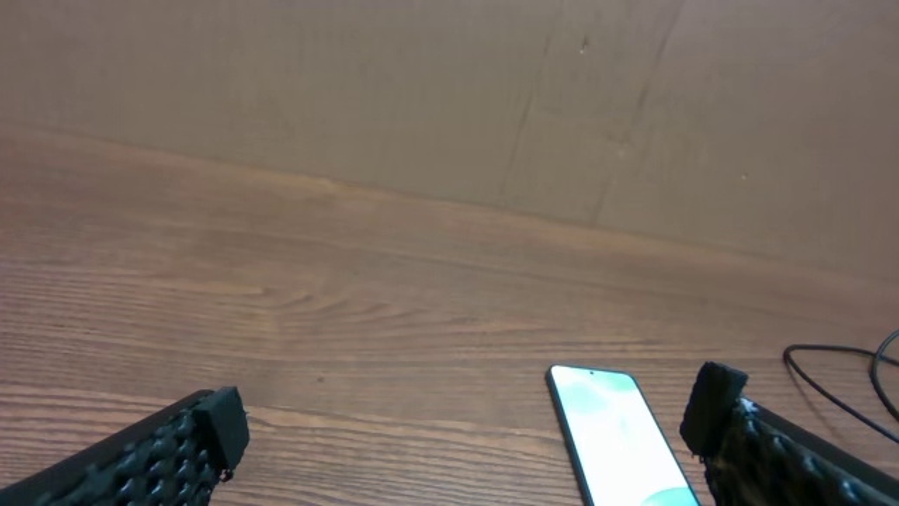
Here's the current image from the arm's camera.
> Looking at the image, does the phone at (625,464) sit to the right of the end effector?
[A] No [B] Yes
B
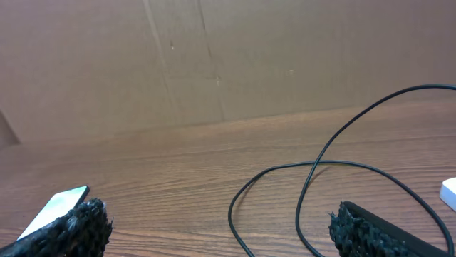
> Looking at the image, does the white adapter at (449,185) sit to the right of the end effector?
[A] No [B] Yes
B
